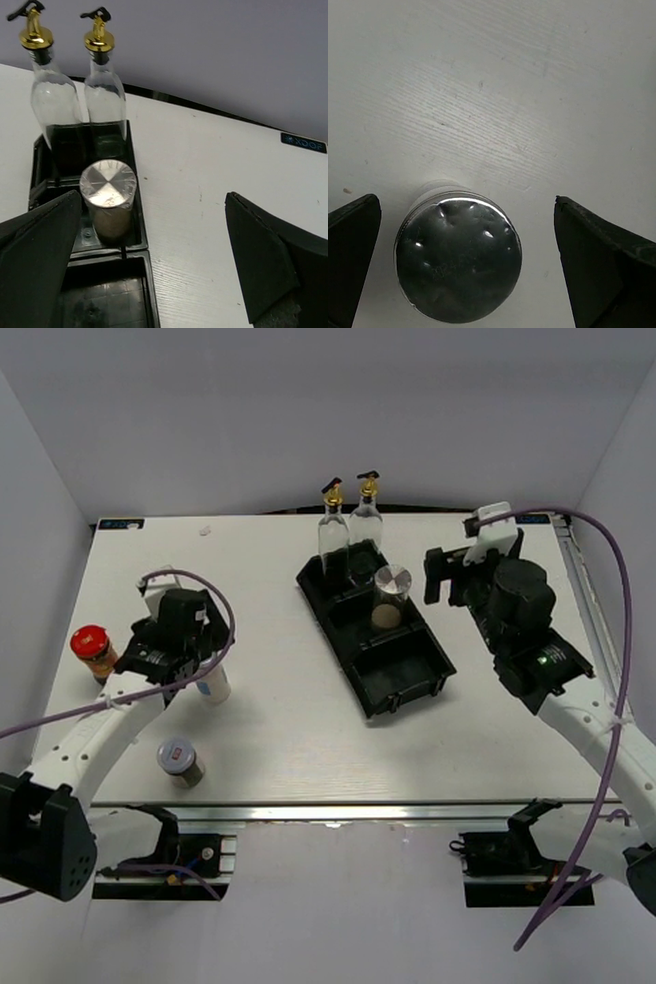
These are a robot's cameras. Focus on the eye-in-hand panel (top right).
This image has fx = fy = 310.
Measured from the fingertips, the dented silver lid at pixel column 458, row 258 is 2.7 cm away.
